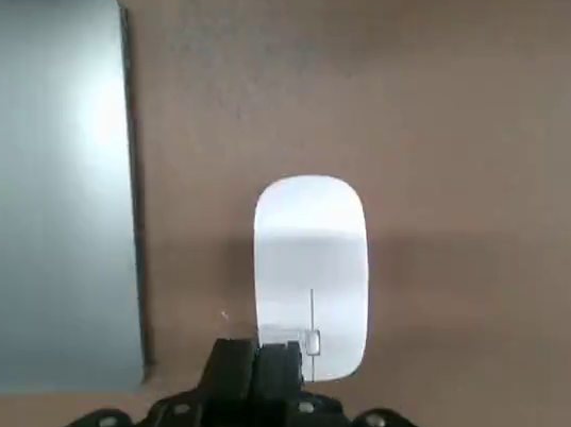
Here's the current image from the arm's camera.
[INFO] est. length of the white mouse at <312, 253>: 11.0 centimetres
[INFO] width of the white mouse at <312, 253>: 5.9 centimetres
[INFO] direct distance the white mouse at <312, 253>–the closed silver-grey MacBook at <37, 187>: 14.9 centimetres
